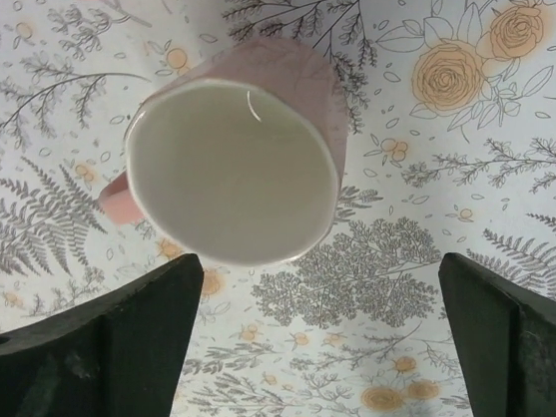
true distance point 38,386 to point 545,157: 270 mm
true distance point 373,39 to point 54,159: 235 mm
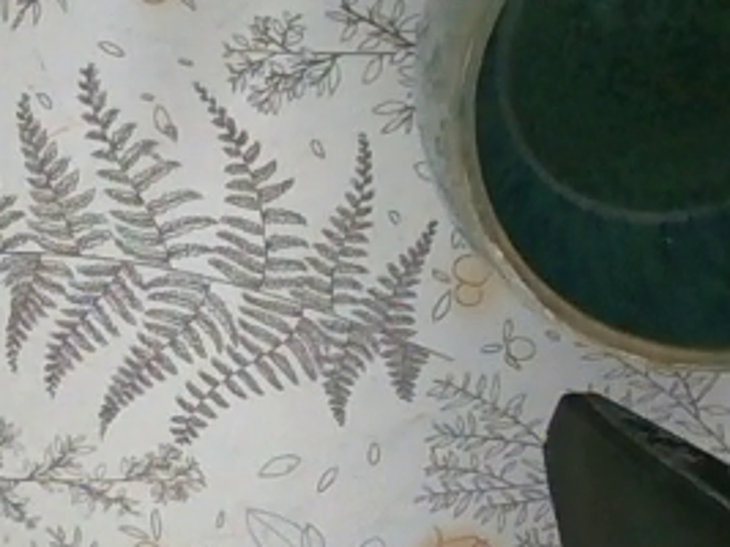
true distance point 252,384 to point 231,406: 9 mm
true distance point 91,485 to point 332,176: 114 mm
